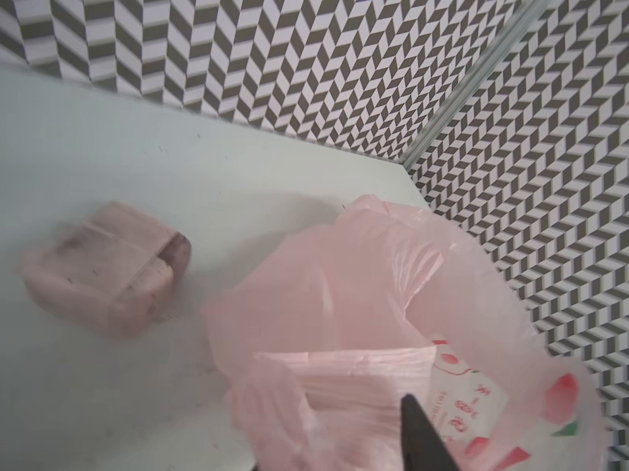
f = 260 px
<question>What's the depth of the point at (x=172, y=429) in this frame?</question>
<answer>20.4 centimetres</answer>
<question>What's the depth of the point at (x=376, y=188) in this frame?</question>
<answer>56.5 centimetres</answer>
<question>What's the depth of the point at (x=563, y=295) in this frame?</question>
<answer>48.4 centimetres</answer>
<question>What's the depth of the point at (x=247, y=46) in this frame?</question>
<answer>41.6 centimetres</answer>
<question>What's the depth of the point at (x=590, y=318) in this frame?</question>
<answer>45.0 centimetres</answer>
